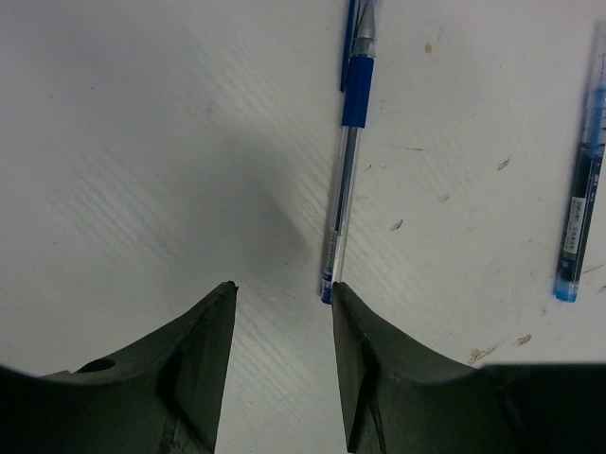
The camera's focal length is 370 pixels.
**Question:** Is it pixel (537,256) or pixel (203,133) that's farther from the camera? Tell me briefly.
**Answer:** My answer is pixel (537,256).

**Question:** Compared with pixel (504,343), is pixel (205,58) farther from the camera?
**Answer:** No

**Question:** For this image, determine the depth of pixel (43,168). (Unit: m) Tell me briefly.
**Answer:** About 0.15 m from the camera.

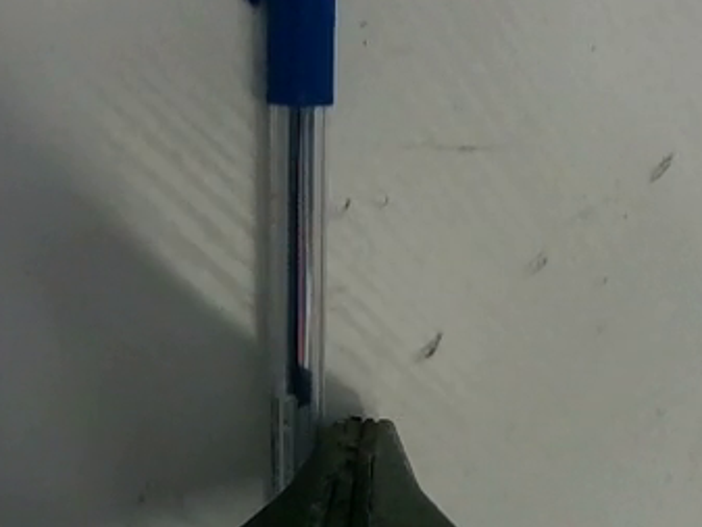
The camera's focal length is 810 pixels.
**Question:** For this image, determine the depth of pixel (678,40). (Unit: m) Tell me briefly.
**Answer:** About 0.16 m from the camera.

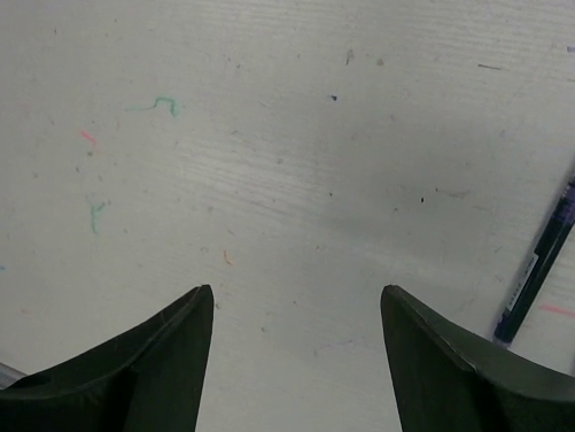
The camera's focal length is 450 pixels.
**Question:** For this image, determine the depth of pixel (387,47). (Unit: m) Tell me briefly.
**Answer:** About 0.21 m from the camera.

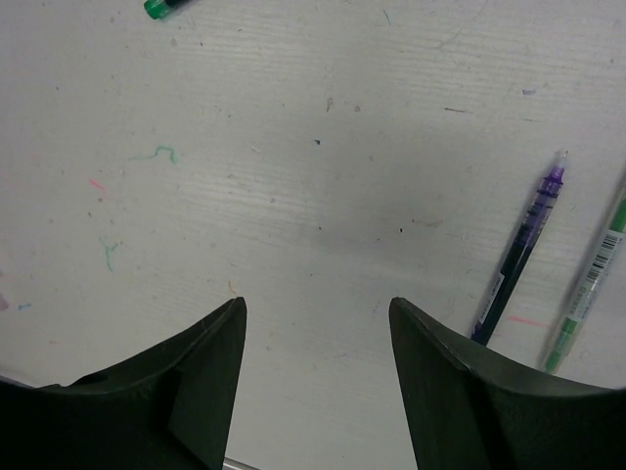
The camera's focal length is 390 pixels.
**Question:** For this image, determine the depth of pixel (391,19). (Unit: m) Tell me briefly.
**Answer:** About 0.18 m from the camera.

